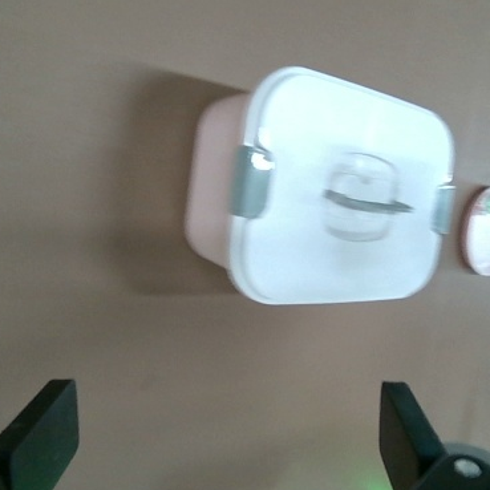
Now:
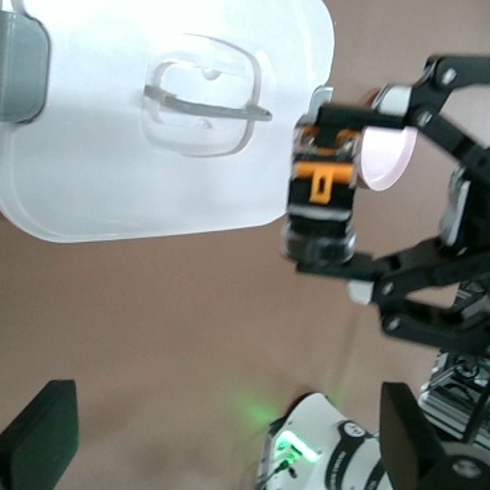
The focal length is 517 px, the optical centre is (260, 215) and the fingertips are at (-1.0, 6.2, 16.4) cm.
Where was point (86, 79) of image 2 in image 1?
[292, 187]
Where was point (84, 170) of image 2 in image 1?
[287, 251]
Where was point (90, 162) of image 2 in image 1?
[291, 245]
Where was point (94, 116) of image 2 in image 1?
[295, 212]
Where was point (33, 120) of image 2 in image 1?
[263, 216]
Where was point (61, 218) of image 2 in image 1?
[272, 285]
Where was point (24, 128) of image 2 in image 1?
[256, 221]
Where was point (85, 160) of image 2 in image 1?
[288, 243]
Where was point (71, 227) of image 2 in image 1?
[277, 292]
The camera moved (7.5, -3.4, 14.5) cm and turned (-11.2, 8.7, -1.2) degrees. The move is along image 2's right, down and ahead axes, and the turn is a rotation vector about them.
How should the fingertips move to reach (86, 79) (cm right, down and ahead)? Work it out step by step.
Same point in image 1: (292, 187)
Lens distortion: small
Without the rotation = (292, 187) rotated by (11.2, -8.7, 1.2) degrees = (215, 83)
Shift in x = 215 − 86 = 129 px
Pixels from centre = 215 − 260 = -45 px
Depth = (focal length × move right − pixels from centre × move ahead) ÷ shift = (517 × 7.5 − (-45) × 14.5) ÷ 129 = (3877.5 − (-652.5)) ÷ 129 = 4530 ÷ 129 = 35.1 cm
Right of the camera = (x − centre x) × depth ÷ focal length = (86 − 260) × 35.1 ÷ 517 = -11.8 cm
Down from the camera = (y − centre y) × depth ÷ focal length = (79 − 215) × 35.1 ÷ 517 = -9.2 cm
Offset = (right, down, depth) − fingertips = (-11.8, -9.2, 35.1) − (-1.0, 6.2, 16.4) = (-10.8, -15.4, 18.7) cm
Would the fingertips close on that exact spot? no
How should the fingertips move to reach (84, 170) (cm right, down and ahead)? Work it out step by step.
Same point in image 1: (287, 251)
Lens distortion: small
Without the rotation = (287, 251) rotated by (11.2, -8.7, 1.2) degrees = (208, 149)
Shift in x = 208 − 84 = 124 px
Pixels from centre = 208 − 260 = -52 px
Depth = (focal length × move right − pixels from centre × move ahead) ÷ shift = (517 × 7.5 − (-52) × 14.5) ÷ 124 = (3877.5 − (-754)) ÷ 124 = 4631.5 ÷ 124 = 37.4 cm
Right of the camera = (x − centre x) × depth ÷ focal length = (84 − 260) × 37.4 ÷ 517 = -12.7 cm
Down from the camera = (y − centre y) × depth ÷ focal length = (170 − 215) × 37.4 ÷ 517 = -3.3 cm
Offset = (right, down, depth) − fingertips = (-12.7, -3.3, 37.4) − (-1.0, 6.2, 16.4) = (-11.7, -9.5, 21.0) cm
Would the fingertips close on that exact spot? no
